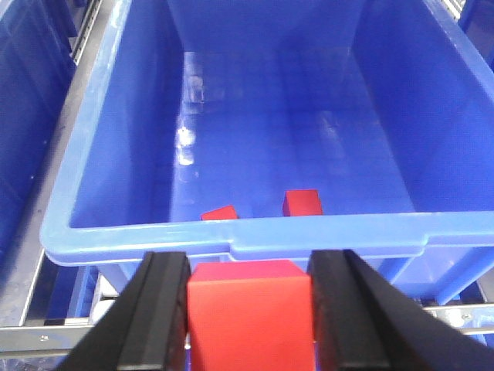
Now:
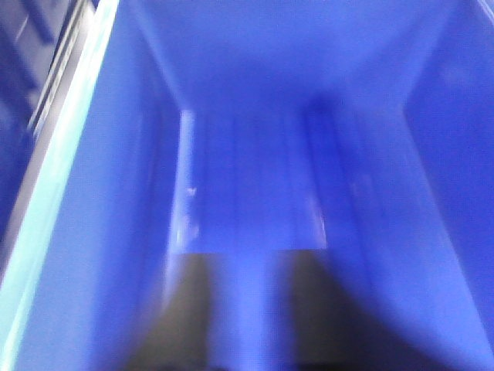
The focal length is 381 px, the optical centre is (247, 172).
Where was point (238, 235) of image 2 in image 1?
[228, 122]
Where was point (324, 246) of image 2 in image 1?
[290, 128]
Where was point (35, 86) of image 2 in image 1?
[71, 31]
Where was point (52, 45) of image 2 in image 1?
[82, 6]
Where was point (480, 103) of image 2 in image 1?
[392, 17]
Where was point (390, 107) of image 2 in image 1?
[343, 44]
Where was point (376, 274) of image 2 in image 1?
[325, 143]
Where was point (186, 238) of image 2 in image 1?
[190, 124]
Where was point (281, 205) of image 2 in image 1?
[259, 105]
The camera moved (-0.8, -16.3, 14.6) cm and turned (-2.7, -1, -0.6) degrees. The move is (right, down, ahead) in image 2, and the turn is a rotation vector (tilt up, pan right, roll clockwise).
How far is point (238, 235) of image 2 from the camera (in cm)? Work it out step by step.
In image 1: (228, 122)
Lens distortion: small
With the camera's turn undone = (228, 122) rotated by (2.7, 1, 0.6) degrees = (235, 103)
Disparity in y = 103 − 235 = -132 px
Pixels from centre = 103 − 172 = -69 px
Depth = (focal length × move down − pixels from centre × move ahead) ÷ disparity = (381 × (-16.3) − (-69) × 14.6) ÷ (-132) = (-6210.3 − (-1007.4)) ÷ (-132) = -5202.9 ÷ (-132) = 39.4 cm
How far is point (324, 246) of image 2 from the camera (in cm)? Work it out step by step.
In image 1: (290, 128)
Lens distortion: small
With the camera's turn undone = (290, 128) rotated by (2.7, 1, 0.6) degrees = (298, 110)
Disparity in y = 110 − 246 = -136 px
Pixels from centre = 110 − 172 = -62 px
Depth = (focal length × move down − pixels from centre × move ahead) ÷ disparity = (381 × (-16.3) − (-62) × 14.6) ÷ (-136) = (-6210.3 − (-905.2)) ÷ (-136) = -5305.1 ÷ (-136) = 39.0 cm
